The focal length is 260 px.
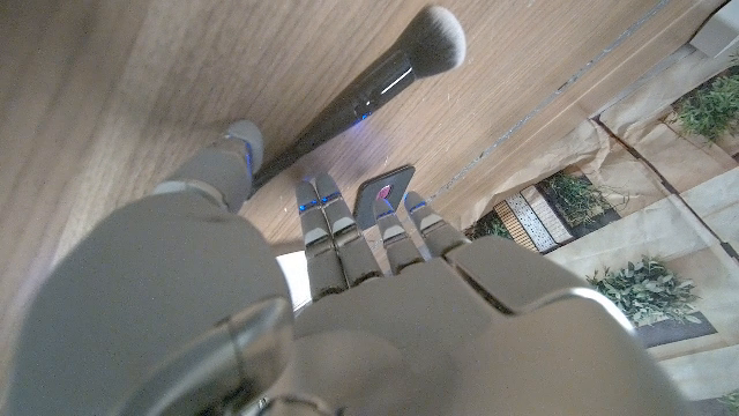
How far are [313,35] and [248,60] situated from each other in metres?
0.030

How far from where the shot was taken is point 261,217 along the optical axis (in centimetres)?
20.2

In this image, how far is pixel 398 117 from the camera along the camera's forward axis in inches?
7.57

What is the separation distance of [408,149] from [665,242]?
50.1 centimetres

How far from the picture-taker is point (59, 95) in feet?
0.284

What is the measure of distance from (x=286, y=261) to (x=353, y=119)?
0.602 ft

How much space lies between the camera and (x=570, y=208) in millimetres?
501

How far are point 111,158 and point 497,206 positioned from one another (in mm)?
615

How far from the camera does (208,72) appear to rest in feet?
0.340

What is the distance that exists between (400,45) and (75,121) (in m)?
0.142

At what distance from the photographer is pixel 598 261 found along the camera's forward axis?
18.55 inches

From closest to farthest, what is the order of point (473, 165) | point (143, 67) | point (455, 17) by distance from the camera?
point (143, 67) → point (455, 17) → point (473, 165)

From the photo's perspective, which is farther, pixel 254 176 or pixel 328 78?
pixel 254 176

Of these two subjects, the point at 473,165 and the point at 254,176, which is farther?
the point at 473,165

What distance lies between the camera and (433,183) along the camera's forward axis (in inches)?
13.51

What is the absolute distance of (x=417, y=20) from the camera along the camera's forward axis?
0.438 ft

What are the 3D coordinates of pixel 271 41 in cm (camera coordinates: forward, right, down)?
(10.7, -3.8, -6.6)

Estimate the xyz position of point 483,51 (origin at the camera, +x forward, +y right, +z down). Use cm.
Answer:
(18.2, 8.4, -10.5)

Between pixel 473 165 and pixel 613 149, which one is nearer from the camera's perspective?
pixel 473 165

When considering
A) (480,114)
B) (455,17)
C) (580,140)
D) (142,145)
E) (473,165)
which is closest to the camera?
(142,145)

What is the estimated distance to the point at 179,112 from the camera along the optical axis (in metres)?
0.110

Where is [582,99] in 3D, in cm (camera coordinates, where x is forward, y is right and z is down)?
(38.9, 32.9, -15.7)

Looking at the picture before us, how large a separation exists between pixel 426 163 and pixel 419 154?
0.094 feet
